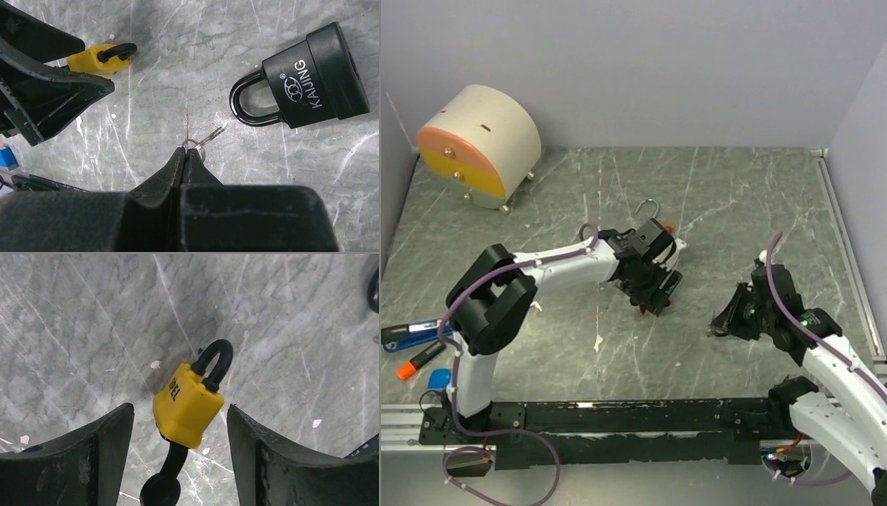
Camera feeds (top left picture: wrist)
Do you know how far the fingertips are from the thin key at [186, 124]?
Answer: 0.089 m.
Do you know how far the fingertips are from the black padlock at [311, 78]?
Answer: 0.089 m.
